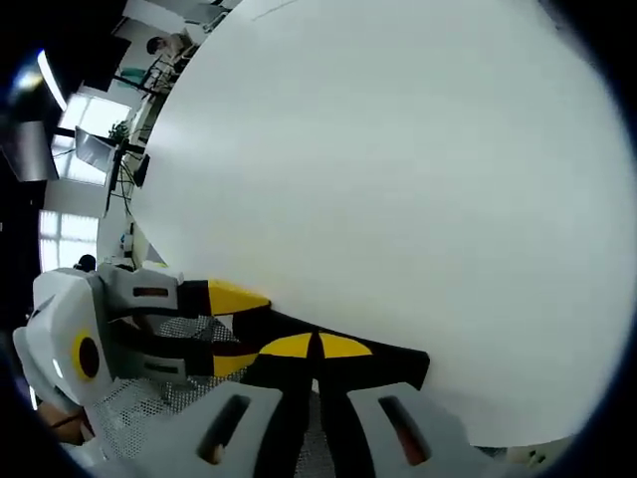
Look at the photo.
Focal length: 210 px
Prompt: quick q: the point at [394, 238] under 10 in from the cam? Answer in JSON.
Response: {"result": true}

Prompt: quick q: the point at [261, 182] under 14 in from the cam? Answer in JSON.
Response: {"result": true}

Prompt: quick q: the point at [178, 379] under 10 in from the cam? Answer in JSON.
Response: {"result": true}

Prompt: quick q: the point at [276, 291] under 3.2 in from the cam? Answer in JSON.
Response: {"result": false}

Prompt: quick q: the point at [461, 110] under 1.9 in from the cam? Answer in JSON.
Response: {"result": false}

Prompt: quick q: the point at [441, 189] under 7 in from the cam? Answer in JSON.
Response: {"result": true}

